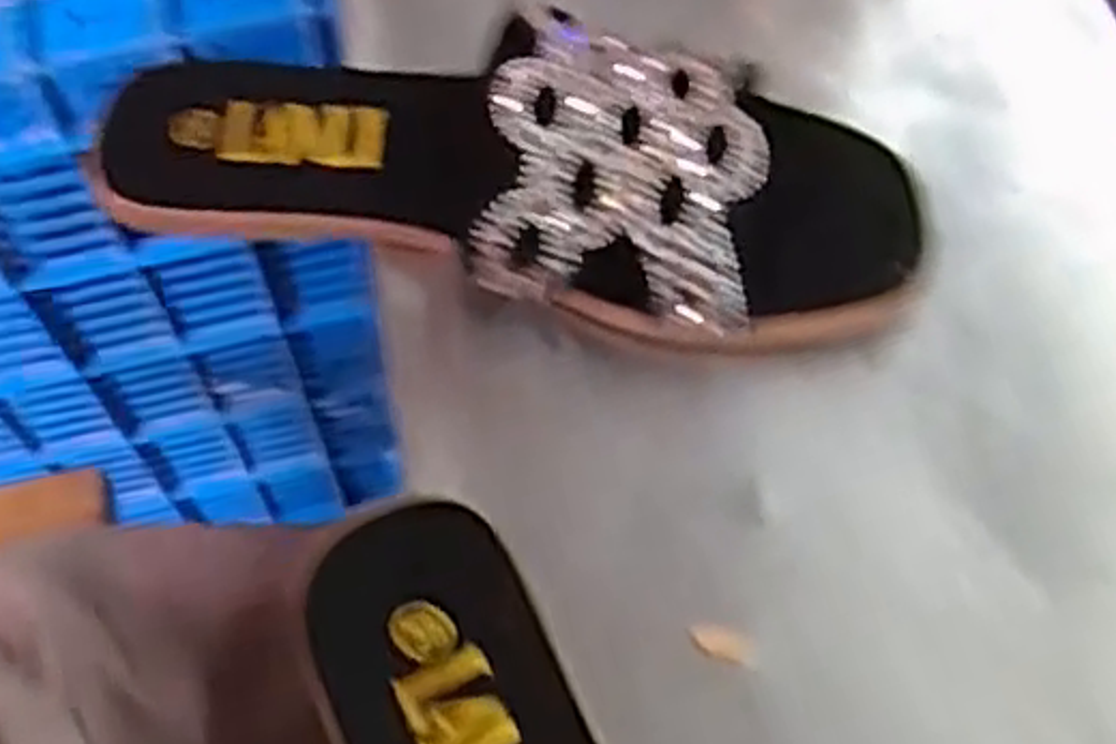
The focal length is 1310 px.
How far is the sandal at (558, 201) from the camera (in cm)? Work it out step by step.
Edge pixels: (124, 88), (925, 263)
True span ≈ 23.0 cm
Apparent span = sqrt((925 - 124)^2 + (263 - 88)^2) = 820 px
Distance from the camera = focal length * true span / apparent span = 1310 * 23.0 / 820 = 36.7 cm
